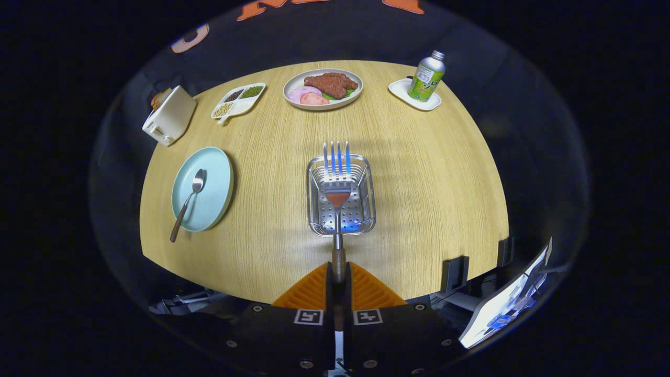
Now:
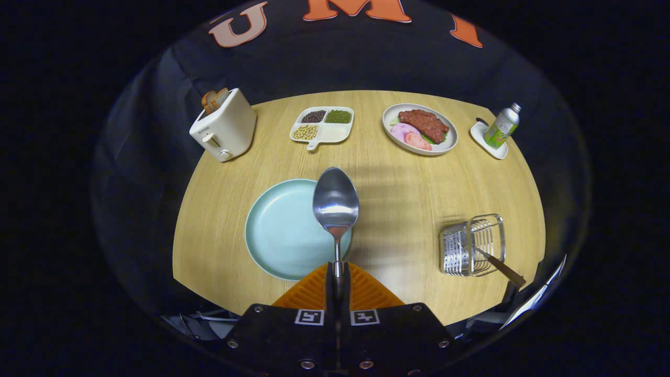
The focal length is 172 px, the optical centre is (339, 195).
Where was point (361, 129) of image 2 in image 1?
[268, 98]
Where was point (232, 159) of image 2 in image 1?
[174, 142]
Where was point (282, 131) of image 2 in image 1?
[210, 112]
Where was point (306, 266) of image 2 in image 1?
[206, 220]
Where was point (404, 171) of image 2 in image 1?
[293, 127]
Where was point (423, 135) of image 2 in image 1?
[324, 93]
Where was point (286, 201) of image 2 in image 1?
[198, 168]
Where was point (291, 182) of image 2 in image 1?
[201, 151]
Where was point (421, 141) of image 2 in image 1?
[319, 98]
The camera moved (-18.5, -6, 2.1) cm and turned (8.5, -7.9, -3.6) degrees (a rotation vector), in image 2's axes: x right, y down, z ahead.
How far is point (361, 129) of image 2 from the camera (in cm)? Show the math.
In image 1: (268, 98)
Lens distortion: too large to triangulate
Depth ≈ 42.8 cm
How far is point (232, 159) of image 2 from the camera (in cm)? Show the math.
In image 1: (174, 142)
Lens distortion: too large to triangulate
Depth ≈ 44.1 cm
